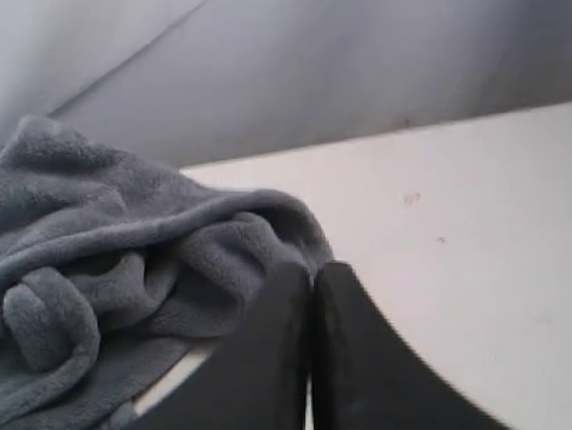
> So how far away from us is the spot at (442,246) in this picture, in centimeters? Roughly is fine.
Looks like 51 centimeters.
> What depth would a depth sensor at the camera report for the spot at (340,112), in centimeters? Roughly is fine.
It's roughly 90 centimeters from the lens.
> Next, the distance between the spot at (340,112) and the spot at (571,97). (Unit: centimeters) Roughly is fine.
approx 29 centimeters
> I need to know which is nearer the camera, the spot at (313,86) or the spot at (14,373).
Looks like the spot at (14,373).
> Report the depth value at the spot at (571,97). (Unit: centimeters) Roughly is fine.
Roughly 86 centimeters.
